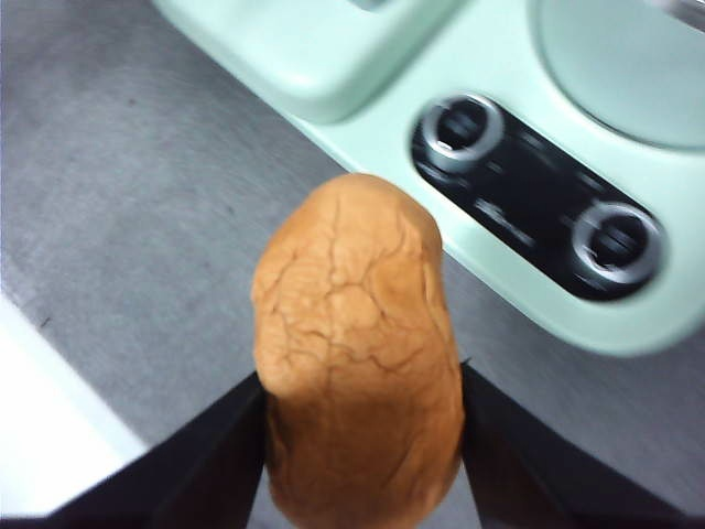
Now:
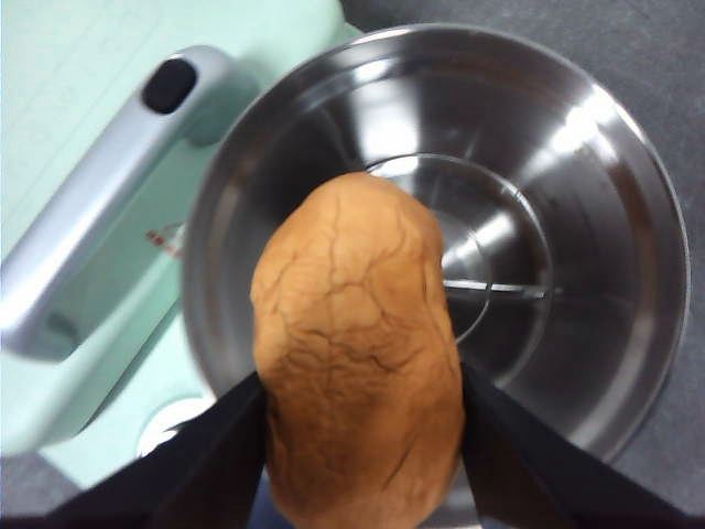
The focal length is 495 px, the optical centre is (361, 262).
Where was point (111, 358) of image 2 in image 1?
[406, 27]
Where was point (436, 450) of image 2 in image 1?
moved
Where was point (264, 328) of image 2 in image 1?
moved
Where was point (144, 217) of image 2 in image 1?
out of view
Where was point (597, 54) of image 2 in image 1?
out of view
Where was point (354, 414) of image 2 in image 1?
moved
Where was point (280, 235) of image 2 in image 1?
moved
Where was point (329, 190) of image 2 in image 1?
moved
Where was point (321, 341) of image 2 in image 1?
moved
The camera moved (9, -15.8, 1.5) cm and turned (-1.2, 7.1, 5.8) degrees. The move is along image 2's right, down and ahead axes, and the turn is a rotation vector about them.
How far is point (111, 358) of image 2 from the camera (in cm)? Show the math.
Match in image 1: (406, 27)
Lens distortion: small
With the camera's turn undone = (406, 27) rotated by (1.2, -7.1, -5.8) degrees = (320, 14)
Disparity in y = 14 - 358 = -344 px
Pixels from centre = 14 - 262 = -248 px
Depth = (focal length * move down - pixels from centre * move ahead) / disparity = (495 * (-15.8) - (-248) * 1.5) / (-344) = (-7821 - (-372)) / (-344) = -7449 / (-344) = 21.7 cm
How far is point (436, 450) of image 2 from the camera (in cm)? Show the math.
Match in image 1: it moved, so can't triangulate
Estimated depth: about 10.8 cm
